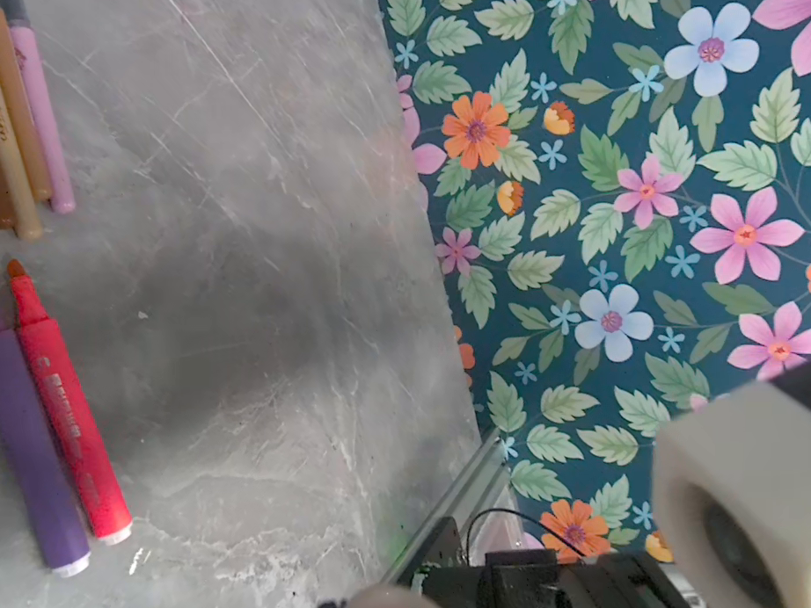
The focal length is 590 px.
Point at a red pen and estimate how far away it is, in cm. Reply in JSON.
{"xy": [39, 332], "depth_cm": 24.8}
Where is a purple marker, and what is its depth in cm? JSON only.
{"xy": [26, 438], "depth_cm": 23.7}
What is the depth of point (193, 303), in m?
0.347
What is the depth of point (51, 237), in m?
0.276
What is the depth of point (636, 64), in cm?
66.6
